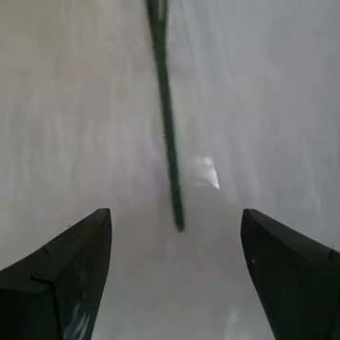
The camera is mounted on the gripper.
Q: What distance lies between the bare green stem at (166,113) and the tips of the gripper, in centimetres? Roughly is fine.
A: 6 cm
